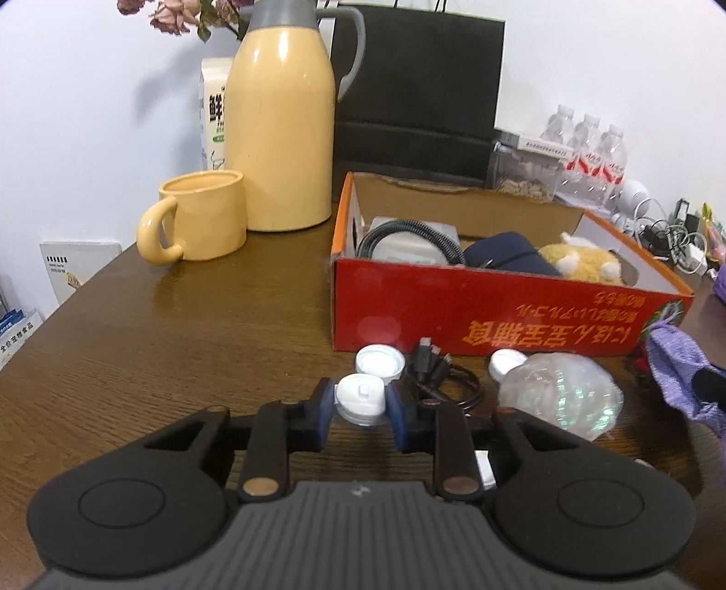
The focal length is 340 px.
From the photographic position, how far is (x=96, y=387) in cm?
17.1

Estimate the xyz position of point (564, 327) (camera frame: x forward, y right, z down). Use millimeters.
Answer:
(213, 144, 23)

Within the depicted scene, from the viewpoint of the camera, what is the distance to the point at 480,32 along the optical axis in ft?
1.183

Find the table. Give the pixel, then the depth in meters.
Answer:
(181, 326), 0.235 meters

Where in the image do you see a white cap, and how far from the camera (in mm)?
(362,397), 136 mm

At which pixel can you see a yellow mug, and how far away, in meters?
[204,221], 0.305 meters

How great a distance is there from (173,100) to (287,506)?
2.458 feet

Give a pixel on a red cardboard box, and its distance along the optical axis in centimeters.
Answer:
(478, 313), 20.5 centimeters

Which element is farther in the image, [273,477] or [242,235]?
[242,235]

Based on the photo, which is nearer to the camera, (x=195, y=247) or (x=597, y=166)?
(x=195, y=247)

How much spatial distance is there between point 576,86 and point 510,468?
0.699m

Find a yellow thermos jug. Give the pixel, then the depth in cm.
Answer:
[279, 129], 33.5 cm

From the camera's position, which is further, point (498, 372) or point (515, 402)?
point (498, 372)

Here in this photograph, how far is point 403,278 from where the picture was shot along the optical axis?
0.192 meters

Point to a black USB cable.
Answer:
(437, 368)

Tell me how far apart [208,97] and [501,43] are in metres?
0.419

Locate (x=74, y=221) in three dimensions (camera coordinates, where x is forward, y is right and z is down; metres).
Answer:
(0.678, -0.796, -0.211)

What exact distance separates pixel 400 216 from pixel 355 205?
0.269 feet

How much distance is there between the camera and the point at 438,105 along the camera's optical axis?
43.4 centimetres

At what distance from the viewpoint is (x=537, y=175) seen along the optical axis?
45.3 cm

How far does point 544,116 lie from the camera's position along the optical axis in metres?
0.510

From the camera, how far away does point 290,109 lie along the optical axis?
32.8 centimetres

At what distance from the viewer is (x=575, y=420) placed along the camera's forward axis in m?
0.125
